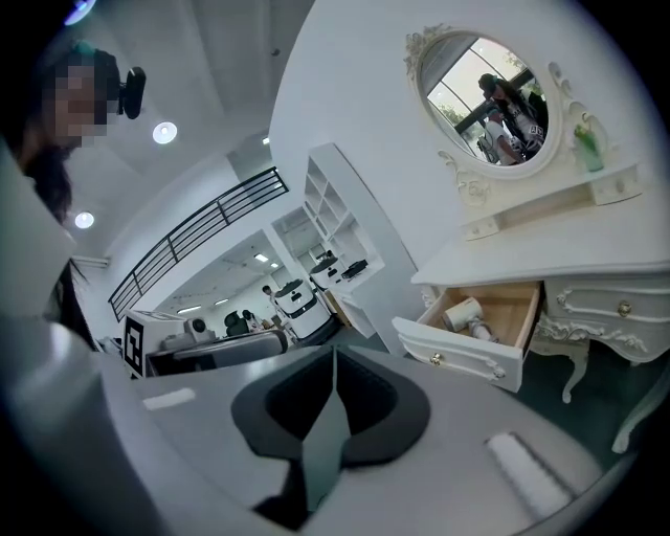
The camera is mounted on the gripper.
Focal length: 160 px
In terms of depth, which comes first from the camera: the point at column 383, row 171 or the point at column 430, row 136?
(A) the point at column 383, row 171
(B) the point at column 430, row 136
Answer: B
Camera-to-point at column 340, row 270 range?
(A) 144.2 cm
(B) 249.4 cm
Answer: B
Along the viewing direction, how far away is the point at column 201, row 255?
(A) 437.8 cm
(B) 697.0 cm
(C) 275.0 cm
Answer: C
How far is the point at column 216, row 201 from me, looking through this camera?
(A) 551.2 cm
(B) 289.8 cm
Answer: B
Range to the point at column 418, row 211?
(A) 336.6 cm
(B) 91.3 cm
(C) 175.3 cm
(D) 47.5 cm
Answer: B
